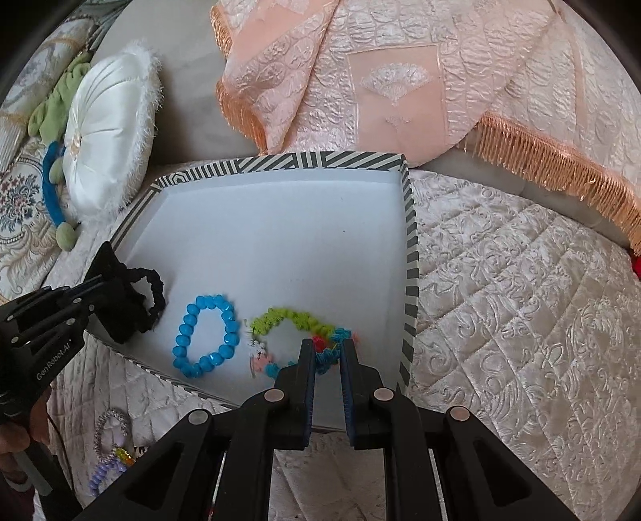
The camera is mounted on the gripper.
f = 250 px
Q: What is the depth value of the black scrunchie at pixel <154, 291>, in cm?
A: 18.1
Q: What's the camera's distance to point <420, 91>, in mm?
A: 163
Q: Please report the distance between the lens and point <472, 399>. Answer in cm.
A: 12.3
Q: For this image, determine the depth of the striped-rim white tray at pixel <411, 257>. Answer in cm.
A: 14.8
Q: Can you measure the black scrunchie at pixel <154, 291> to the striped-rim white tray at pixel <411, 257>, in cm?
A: 20.7
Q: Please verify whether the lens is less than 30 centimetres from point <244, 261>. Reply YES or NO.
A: YES
